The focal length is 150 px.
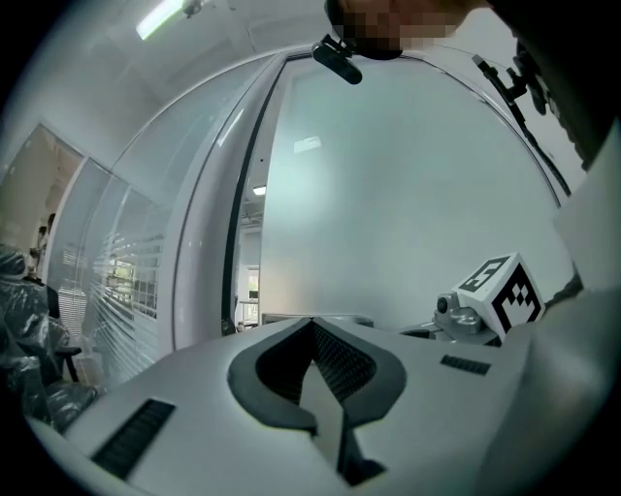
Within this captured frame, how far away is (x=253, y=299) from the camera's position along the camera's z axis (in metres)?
4.249
